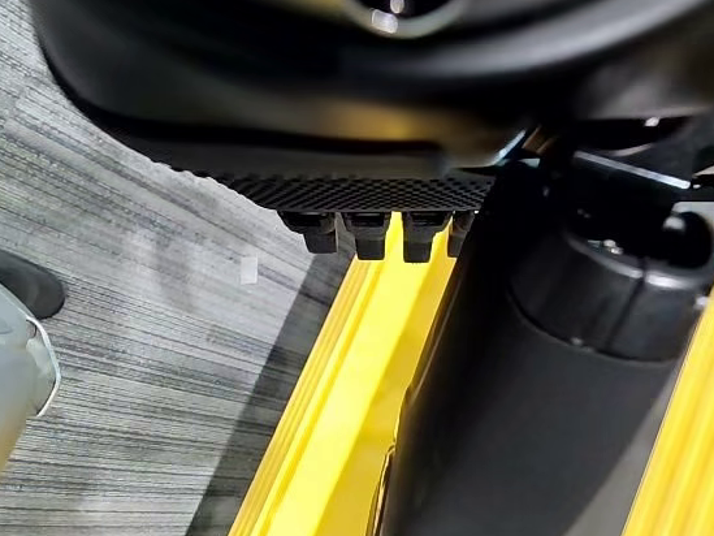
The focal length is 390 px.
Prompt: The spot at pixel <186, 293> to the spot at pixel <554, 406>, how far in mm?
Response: 571 millimetres

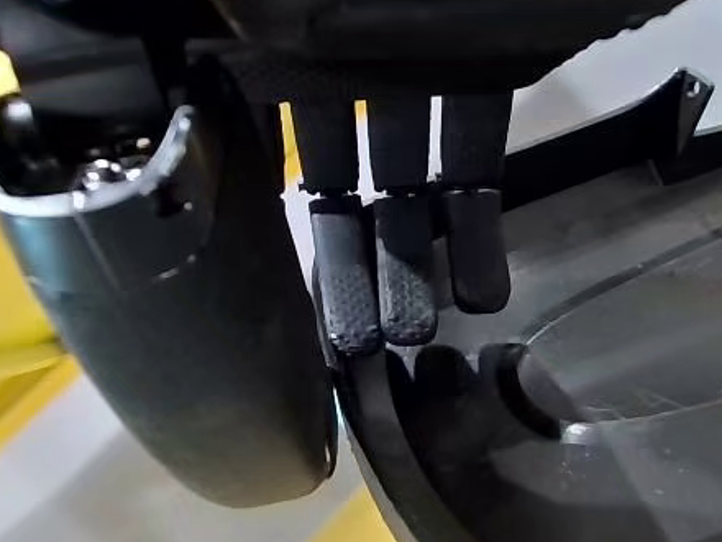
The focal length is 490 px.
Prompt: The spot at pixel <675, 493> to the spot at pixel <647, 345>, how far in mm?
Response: 51 millimetres

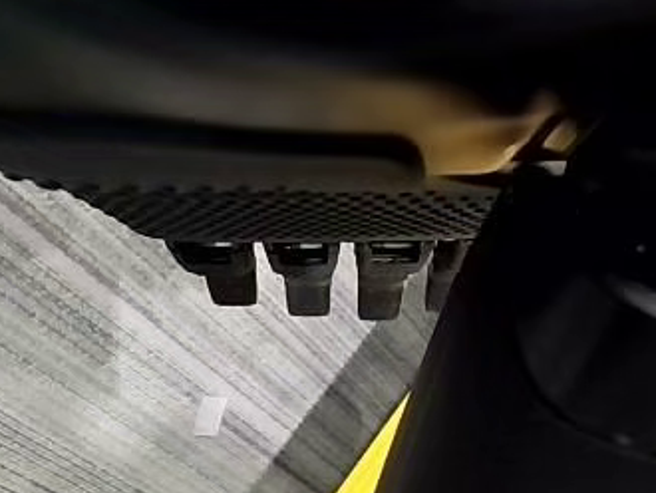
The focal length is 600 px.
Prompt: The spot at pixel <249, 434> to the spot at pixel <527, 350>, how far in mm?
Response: 569 millimetres

